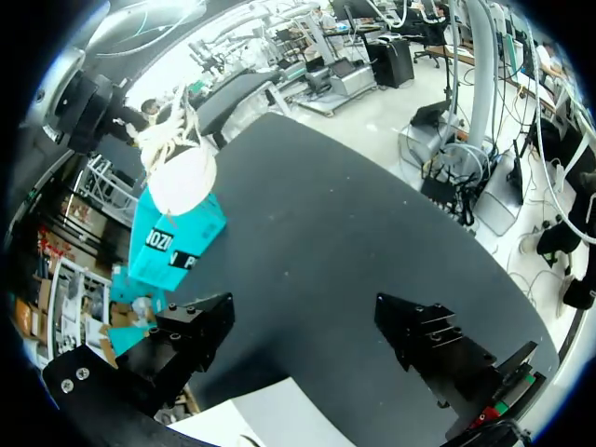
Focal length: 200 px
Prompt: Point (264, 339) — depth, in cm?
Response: 30.9cm

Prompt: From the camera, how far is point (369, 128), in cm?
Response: 141.1cm

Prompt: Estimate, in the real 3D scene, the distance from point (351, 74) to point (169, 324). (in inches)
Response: 85.4in

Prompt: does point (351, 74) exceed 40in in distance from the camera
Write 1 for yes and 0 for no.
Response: 1

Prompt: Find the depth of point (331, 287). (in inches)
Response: 11.9in

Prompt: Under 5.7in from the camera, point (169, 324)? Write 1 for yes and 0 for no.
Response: 1

